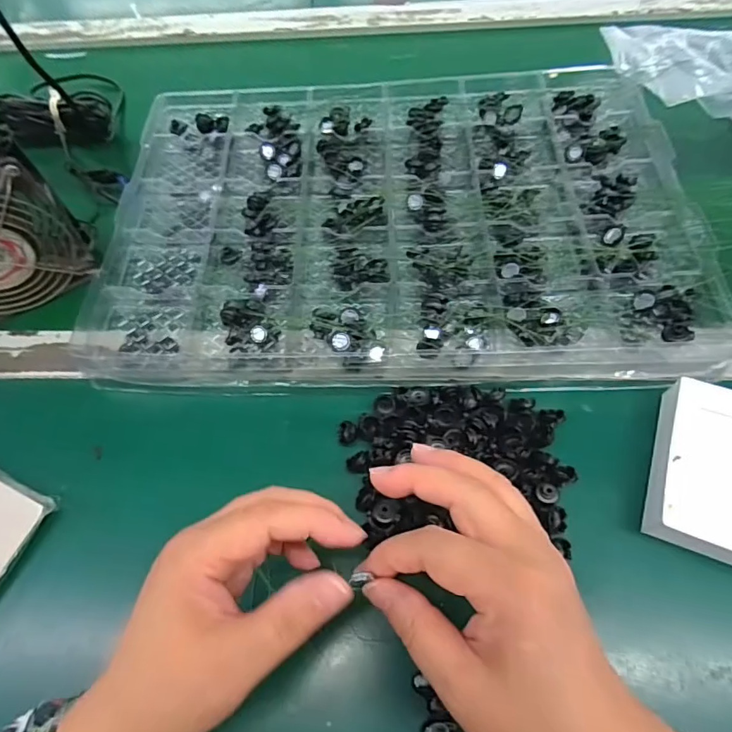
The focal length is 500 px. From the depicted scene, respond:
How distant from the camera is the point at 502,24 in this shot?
1.914 feet

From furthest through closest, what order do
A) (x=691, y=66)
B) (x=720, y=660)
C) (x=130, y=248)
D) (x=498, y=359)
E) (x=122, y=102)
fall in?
(x=122, y=102) > (x=691, y=66) > (x=130, y=248) > (x=498, y=359) > (x=720, y=660)

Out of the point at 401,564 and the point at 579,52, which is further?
the point at 579,52

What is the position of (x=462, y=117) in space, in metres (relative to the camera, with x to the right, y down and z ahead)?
(0.087, -0.224, 0.464)

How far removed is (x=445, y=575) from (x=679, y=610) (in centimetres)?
17.4

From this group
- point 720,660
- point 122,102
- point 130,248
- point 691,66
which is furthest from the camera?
point 122,102

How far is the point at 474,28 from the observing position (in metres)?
0.588

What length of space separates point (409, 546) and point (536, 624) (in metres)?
0.054

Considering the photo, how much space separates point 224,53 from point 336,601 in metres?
0.622

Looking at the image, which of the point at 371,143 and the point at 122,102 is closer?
the point at 371,143

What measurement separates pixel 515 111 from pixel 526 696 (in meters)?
0.458

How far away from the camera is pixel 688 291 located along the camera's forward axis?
347 mm

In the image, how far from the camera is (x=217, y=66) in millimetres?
573

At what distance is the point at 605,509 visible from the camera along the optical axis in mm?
309

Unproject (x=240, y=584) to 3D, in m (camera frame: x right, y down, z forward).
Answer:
(-0.061, 0.106, 0.233)

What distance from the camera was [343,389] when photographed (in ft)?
1.132

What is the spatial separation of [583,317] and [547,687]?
0.827 ft

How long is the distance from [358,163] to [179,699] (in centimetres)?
40.0

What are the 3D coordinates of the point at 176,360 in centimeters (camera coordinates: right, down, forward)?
(-13.5, -0.3, 35.0)

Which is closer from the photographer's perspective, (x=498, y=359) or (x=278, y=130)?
(x=498, y=359)

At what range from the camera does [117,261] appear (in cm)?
38.1

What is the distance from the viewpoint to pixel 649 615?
0.277 metres

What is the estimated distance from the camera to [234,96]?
18.75 inches
